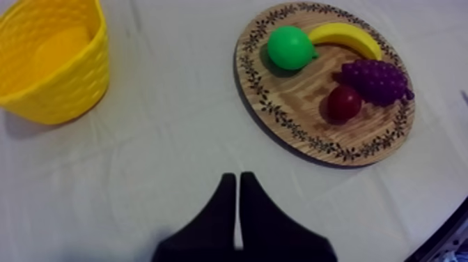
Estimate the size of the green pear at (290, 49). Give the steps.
True span ≈ 7.0 cm
Endpoints: (277, 27), (301, 68)
Span in pixels = √((301 − 277)² + (68 − 27)²) = 48 px
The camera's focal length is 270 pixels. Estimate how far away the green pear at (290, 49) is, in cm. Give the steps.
Distance from the camera = focal length × true span / span in pixels = 270 × 7.0 / 48 = 39.4 cm
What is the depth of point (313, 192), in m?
0.34
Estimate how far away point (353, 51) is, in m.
0.45
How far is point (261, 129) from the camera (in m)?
0.38
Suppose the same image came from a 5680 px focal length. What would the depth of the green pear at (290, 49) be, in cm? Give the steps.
Distance from the camera = focal length × true span / span in pixels = 5680 × 7.0 / 48 = 828.3 cm
